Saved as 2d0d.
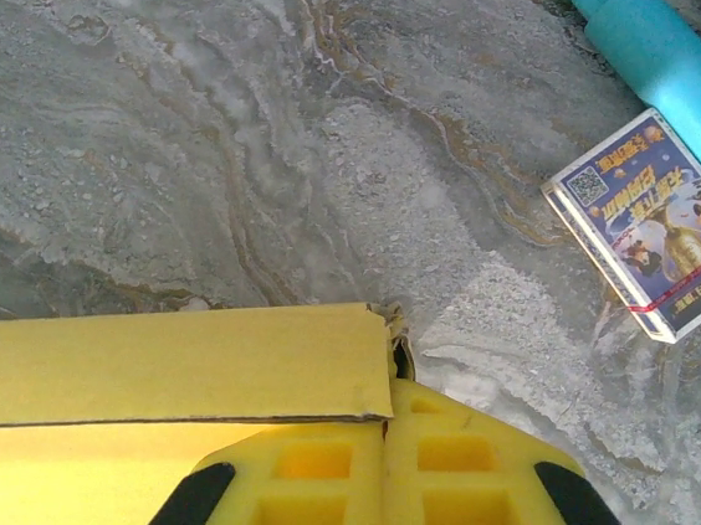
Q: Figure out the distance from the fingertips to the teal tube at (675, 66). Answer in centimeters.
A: About 20.2 centimeters
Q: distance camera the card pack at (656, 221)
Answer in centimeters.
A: About 21.2 centimeters
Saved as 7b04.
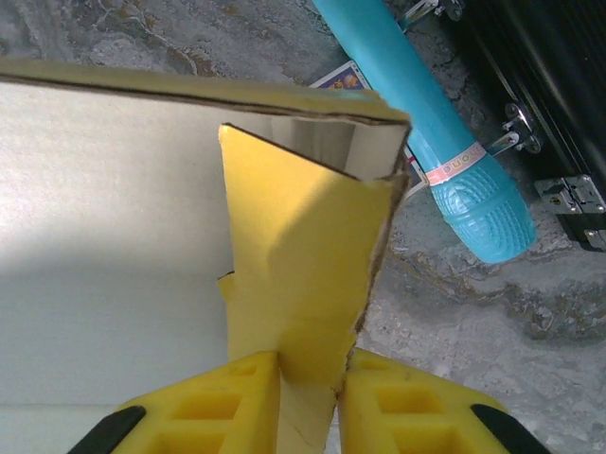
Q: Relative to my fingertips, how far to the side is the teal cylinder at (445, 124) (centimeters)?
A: Right by 8.1 centimeters
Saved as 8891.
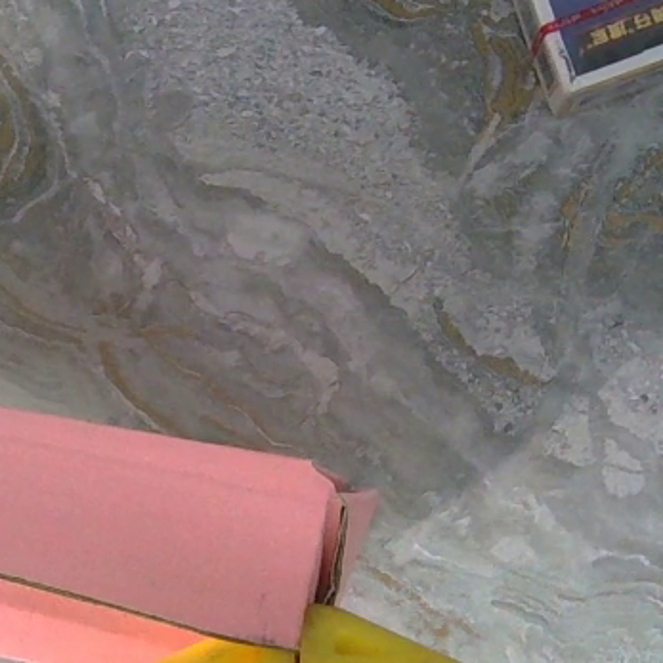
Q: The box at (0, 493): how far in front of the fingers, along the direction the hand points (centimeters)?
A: About 1.6 centimeters
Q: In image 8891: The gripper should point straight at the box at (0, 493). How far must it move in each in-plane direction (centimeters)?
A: Left by 4.0 centimeters, up by 1.3 centimeters
